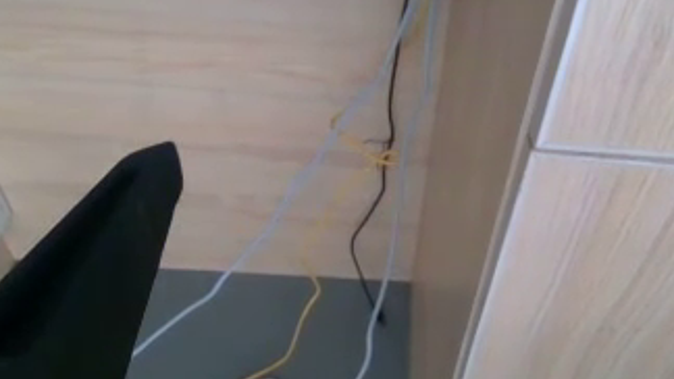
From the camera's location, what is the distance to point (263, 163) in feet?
3.546

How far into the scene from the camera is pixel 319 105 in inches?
38.69

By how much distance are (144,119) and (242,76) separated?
182mm

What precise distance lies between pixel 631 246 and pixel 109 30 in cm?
74.6

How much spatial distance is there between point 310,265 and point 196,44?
484 mm

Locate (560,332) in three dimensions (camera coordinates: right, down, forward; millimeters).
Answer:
(166, 106, 494)

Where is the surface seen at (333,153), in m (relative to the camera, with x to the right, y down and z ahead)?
(-0.003, -0.054, 1.048)

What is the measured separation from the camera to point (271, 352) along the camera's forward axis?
1173 millimetres

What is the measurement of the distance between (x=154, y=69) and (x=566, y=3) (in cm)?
75.1

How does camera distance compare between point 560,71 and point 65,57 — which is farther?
point 65,57

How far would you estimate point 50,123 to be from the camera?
1.068m

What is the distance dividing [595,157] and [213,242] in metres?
0.952

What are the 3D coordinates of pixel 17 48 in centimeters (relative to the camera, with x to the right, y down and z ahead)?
(-43.3, -19.1, 97.1)

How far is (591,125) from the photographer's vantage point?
0.353 metres

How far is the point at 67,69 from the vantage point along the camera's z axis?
98.9 cm

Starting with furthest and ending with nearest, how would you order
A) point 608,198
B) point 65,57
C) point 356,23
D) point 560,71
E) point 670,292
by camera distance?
point 65,57, point 356,23, point 670,292, point 608,198, point 560,71

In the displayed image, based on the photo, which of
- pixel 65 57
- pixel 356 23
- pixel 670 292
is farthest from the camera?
pixel 65 57

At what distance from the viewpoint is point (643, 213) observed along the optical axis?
1.299ft

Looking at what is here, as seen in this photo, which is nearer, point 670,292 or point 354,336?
point 670,292

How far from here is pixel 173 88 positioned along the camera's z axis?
3.253 ft

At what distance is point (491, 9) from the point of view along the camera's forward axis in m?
0.491

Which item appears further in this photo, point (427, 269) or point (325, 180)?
point (325, 180)

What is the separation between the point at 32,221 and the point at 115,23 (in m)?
0.492
